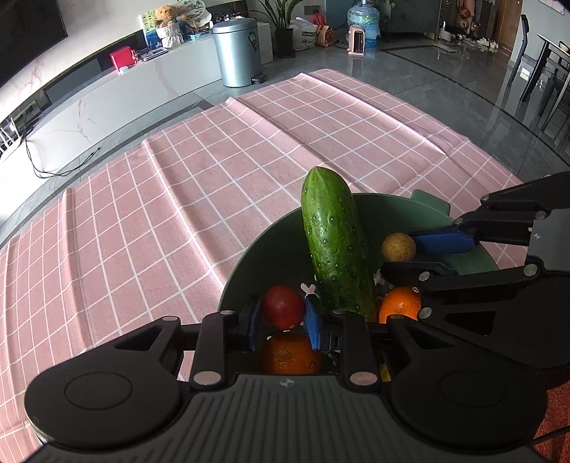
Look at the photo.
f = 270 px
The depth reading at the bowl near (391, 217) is 19.3 cm.
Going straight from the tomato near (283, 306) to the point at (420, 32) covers 346.6 cm.
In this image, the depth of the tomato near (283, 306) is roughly 15.2 cm.
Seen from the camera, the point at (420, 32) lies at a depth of 208.4 cm.
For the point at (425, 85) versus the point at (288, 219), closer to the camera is the point at (288, 219).
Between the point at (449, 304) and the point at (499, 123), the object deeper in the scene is the point at (499, 123).
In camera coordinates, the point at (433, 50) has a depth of 195.7 cm.
